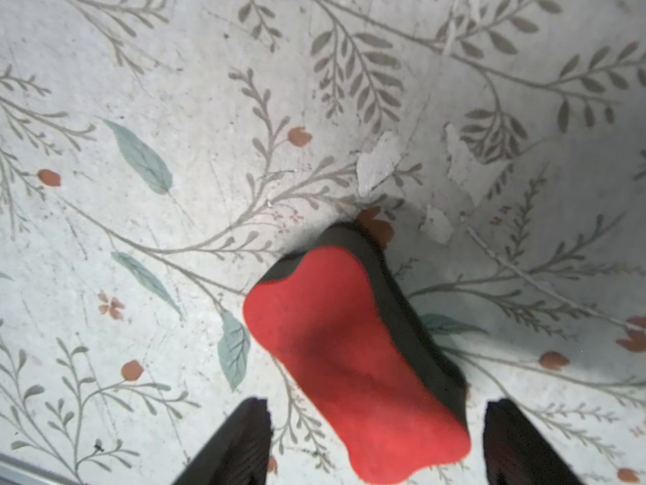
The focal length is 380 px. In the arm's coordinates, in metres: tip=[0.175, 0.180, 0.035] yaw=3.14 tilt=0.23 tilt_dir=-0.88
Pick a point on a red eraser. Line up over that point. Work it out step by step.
Red eraser: at (353, 362)
Going straight down, the gripper lands at: (386, 392)
Gap right in the picture ≈ -0.009 m
Gap up in the picture ≈ 0.008 m
Picture right, in the arm's axes = (cos(yaw), sin(yaw)) = (cos(3.14), sin(3.14)) = (-1.000, 0.002)
Picture up, in the arm's axes = (-sin(yaw), cos(yaw)) = (-0.002, -1.000)
Move = gap right · picture right + gap up · picture up = -0.009 · (-1.000, 0.002) + 0.008 · (-0.002, -1.000) = (0.009, -0.008) m
New position = tip + move = (0.175, 0.180) + (0.009, -0.008) = (0.184, 0.172) m
Distance to move = √(0.009² + (-0.008)²) = 0.012 m
Lined up before the move (within 0.02 m)? 0.012 < 0.02, so yes
